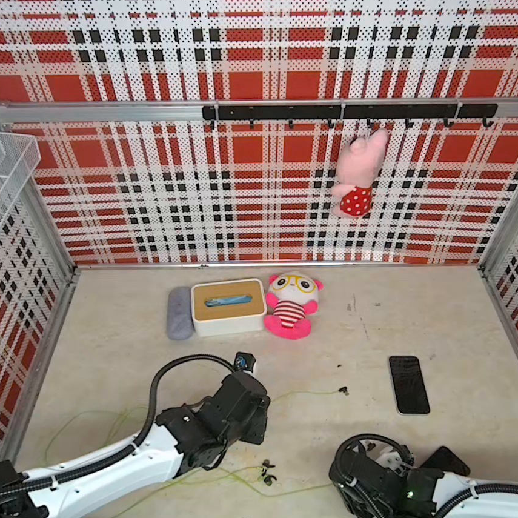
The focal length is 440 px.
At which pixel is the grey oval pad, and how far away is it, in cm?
(180, 326), 106.8 cm
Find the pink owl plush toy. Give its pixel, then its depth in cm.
(293, 297), 108.1 cm
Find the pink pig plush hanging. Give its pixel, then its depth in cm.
(360, 159), 92.7 cm
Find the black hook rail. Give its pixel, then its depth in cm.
(248, 113), 90.1 cm
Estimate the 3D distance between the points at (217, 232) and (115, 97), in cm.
42.2
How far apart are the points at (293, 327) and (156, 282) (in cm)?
41.7
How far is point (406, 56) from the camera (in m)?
0.851
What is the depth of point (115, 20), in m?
0.799
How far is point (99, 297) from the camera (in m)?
1.173
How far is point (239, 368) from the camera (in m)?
0.729
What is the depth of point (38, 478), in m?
0.455
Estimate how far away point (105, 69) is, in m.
0.864
